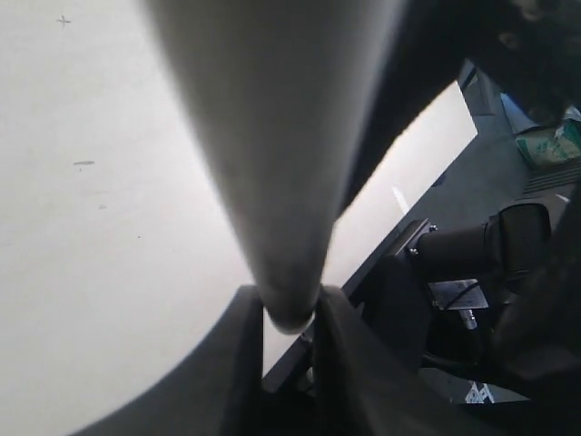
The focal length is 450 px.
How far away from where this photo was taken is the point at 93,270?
0.30 m

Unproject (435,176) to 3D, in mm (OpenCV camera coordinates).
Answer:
(230, -33, 704)

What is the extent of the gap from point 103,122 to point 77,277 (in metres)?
0.11

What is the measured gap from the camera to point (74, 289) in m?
0.29

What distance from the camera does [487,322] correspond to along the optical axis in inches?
21.93

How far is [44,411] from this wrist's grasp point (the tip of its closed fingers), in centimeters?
21.9

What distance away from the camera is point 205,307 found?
35.1cm

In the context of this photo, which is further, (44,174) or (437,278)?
(437,278)

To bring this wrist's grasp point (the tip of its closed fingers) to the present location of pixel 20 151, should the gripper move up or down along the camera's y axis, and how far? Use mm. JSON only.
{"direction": "up", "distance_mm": 61}

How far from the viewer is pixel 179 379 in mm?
73

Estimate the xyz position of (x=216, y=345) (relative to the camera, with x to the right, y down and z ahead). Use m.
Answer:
(-0.014, 0.028, 0.084)

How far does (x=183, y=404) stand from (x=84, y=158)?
28.3 cm

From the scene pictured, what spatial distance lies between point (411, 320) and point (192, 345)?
0.30 m

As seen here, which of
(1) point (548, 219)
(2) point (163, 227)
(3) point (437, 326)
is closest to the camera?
(2) point (163, 227)

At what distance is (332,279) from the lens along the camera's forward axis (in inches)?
18.46

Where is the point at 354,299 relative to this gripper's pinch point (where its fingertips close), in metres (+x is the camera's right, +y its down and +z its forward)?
(0.077, 0.090, 0.416)

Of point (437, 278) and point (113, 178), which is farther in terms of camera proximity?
point (437, 278)

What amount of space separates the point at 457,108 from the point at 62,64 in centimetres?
71.6

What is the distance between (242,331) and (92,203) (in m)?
0.25

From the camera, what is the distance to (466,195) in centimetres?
266.6

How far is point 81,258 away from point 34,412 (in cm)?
9.1

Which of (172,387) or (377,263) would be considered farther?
(377,263)

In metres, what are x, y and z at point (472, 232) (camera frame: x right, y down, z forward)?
(0.209, 0.040, 0.512)

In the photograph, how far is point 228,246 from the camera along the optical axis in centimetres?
38.2

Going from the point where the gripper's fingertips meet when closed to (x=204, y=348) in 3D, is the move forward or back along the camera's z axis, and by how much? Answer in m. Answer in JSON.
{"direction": "back", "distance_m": 0.036}

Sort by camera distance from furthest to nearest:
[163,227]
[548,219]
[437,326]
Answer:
[437,326], [548,219], [163,227]

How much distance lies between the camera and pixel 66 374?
272mm
